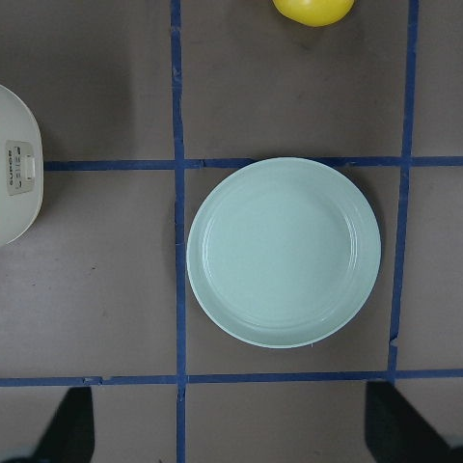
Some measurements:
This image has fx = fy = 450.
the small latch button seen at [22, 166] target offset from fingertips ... 15.6 cm to the left, then 9.3 cm up, then 22.6 cm forward
